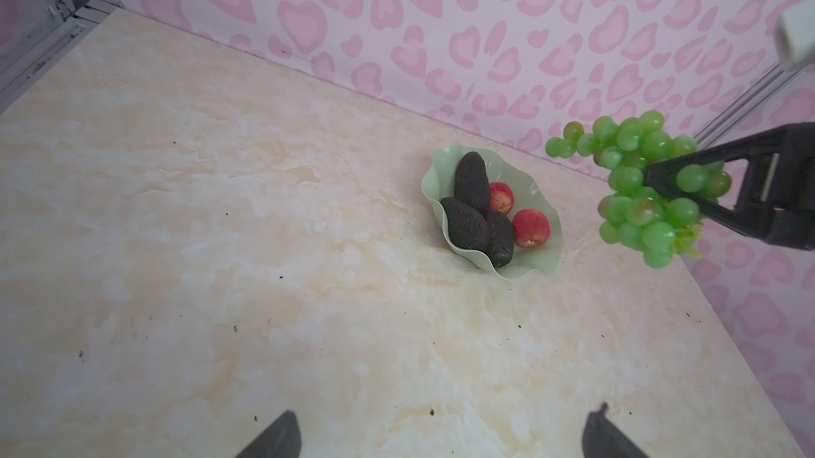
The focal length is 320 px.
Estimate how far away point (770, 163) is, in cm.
19.4
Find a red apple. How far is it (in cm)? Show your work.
Position in the image: (530, 222)
Edges: (515, 229), (550, 226)
Span in the image = √((550 - 515)² + (229 - 226)²) = 35 px
True span ≈ 5.0 cm
Depth = focal length × true span / span in the image = 320 × 5.0 / 35 = 45.7 cm
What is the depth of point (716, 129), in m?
0.748
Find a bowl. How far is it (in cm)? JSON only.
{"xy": [539, 259], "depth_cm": 44.6}
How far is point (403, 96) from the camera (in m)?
0.613
